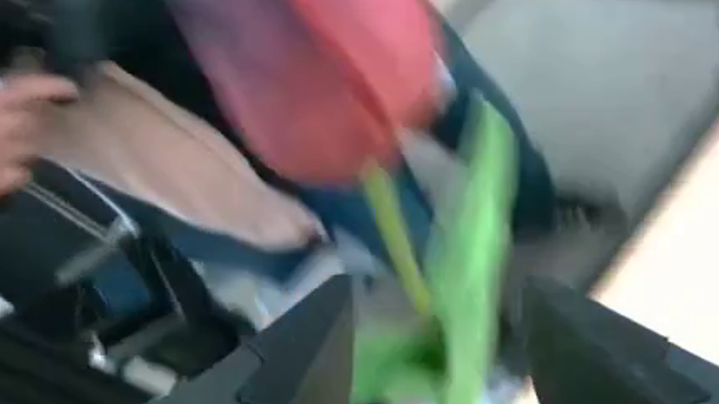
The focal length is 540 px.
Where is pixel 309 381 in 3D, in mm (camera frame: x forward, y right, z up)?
(66, -6, -22)

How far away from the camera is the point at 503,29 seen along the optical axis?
2.155 m

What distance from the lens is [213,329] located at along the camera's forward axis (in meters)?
0.481

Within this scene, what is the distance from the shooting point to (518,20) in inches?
84.14

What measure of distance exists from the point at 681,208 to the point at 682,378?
0.353m

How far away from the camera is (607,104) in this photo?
1603mm

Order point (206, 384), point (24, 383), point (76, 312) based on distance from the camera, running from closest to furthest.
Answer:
point (206, 384) → point (24, 383) → point (76, 312)

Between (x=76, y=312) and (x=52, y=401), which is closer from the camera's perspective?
(x=52, y=401)

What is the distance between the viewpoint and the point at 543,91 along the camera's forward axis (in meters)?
1.800

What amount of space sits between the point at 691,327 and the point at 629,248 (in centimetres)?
6.9

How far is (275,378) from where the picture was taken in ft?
0.213

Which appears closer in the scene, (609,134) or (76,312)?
(76,312)

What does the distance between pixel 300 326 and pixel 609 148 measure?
1.594 meters

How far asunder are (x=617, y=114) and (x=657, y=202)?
1.327 m

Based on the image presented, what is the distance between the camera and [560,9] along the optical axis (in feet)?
6.668

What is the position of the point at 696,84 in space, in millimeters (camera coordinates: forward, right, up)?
(1460, 948, 330)

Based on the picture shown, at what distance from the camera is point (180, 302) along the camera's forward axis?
1.453 feet

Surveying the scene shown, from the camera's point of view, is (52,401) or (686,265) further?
(686,265)

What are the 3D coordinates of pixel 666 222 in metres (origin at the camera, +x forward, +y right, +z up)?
(0.363, 0.214, -0.014)

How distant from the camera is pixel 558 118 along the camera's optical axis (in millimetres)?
1680

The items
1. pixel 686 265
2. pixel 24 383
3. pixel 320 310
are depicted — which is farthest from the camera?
pixel 686 265

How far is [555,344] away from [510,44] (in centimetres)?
215.2
